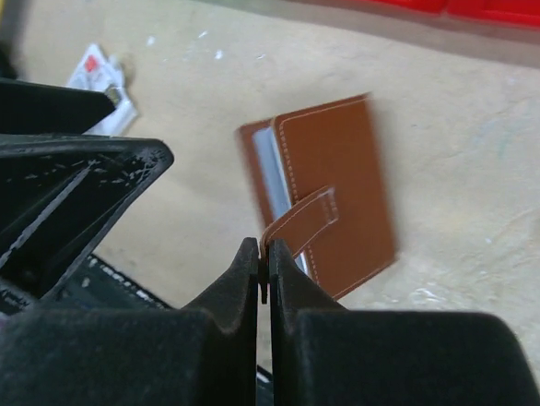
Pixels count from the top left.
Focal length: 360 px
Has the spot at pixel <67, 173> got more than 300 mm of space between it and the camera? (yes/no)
No
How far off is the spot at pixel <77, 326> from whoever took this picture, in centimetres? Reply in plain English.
Along the camera's viewing axis, the spot at pixel <77, 326> is 3 cm out.
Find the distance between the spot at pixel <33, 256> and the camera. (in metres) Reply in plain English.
The spot at pixel <33, 256> is at a depth of 0.14 m.
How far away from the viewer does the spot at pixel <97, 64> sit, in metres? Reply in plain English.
The spot at pixel <97, 64> sits 0.33 m from the camera.
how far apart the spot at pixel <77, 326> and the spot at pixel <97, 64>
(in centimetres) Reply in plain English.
Straight-line distance, the spot at pixel <77, 326> to the spot at pixel <97, 64>: 36 cm.
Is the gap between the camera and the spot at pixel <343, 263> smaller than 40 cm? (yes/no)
Yes
